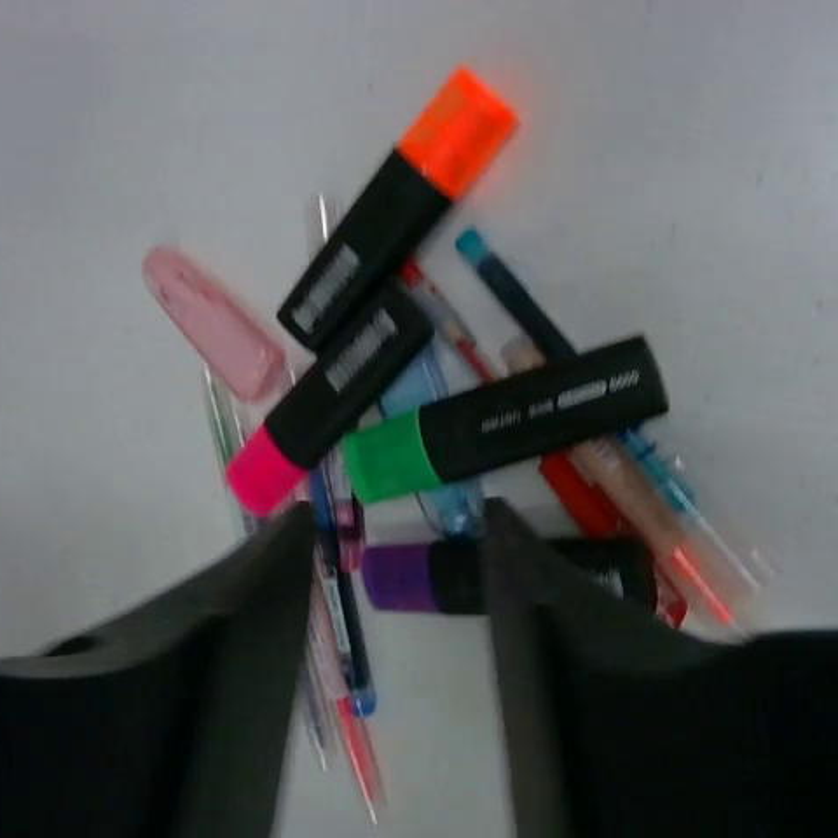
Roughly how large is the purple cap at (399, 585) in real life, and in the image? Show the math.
Real size ≈ 2.3 cm
Opposite edges: (398, 546), (401, 610)
Apparent size = √((401 - 398)² + (610 - 546)²) = 64 px
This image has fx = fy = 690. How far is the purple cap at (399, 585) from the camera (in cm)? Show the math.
Depth = focal length · real size / apparent size = 690 · 2.3 / 64 = 24.8 cm
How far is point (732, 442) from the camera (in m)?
0.201
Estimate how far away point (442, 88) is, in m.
0.218
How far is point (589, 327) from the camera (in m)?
0.217
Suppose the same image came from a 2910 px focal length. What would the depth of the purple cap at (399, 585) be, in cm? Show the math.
Depth = focal length · real size / apparent size = 2910 · 2.3 / 64 = 104.6 cm
